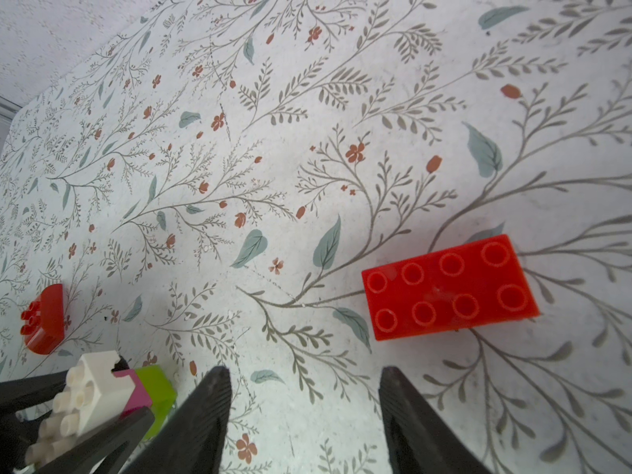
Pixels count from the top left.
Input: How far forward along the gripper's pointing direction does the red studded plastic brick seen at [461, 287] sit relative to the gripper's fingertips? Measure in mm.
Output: around 27 mm
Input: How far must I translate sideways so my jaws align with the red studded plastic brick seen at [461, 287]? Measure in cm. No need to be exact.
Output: 6 cm to the right
